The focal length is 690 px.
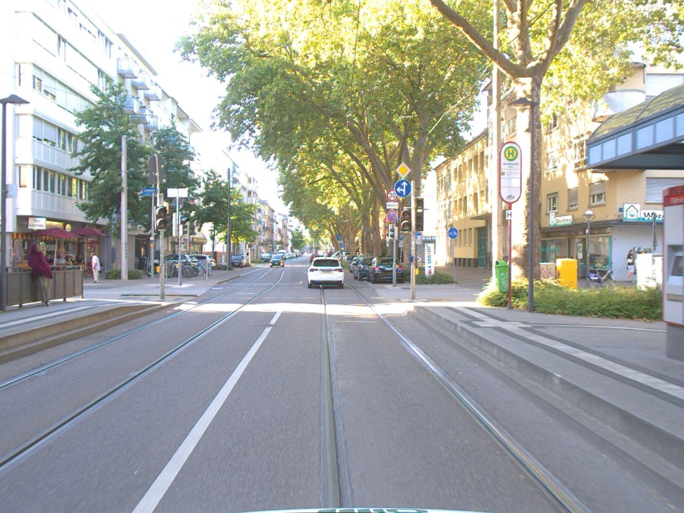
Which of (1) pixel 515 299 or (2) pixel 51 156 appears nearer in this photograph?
(1) pixel 515 299

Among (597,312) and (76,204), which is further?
(76,204)

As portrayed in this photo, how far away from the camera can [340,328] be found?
14.9 meters

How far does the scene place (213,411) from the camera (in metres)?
6.84

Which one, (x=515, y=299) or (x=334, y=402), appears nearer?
(x=334, y=402)

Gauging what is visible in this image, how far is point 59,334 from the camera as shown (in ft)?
40.1

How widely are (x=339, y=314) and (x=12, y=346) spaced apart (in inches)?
370

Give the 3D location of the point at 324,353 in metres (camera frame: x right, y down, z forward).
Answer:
(-0.28, 1.47, 10.99)

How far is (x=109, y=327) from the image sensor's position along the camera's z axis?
47.7ft

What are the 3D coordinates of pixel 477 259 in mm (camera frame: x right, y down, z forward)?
(14012, 256, 71686)

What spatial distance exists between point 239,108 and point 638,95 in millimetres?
22424

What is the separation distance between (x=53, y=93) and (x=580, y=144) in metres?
32.2

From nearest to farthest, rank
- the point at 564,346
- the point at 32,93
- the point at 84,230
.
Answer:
the point at 564,346 → the point at 32,93 → the point at 84,230

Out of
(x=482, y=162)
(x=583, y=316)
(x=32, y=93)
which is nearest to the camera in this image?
(x=583, y=316)

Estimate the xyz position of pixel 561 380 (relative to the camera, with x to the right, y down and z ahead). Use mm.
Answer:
(2243, 1211, 7090)

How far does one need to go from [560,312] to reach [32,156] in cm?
3253

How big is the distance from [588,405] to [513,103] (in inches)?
400

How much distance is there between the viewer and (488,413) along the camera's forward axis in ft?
22.7

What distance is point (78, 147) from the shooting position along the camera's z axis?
45.6 m

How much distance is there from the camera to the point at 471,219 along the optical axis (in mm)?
72800

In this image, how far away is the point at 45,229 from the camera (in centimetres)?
3893

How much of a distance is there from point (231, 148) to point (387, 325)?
92.2 feet

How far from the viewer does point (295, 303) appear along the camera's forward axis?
22339mm
